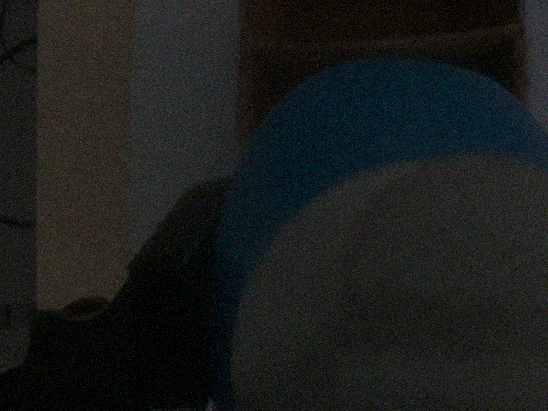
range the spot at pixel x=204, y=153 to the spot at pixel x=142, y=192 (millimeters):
55
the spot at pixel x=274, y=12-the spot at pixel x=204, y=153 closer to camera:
spot at pixel x=274, y=12
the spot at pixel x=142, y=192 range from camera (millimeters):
373
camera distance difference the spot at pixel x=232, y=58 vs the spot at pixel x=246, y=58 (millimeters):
181
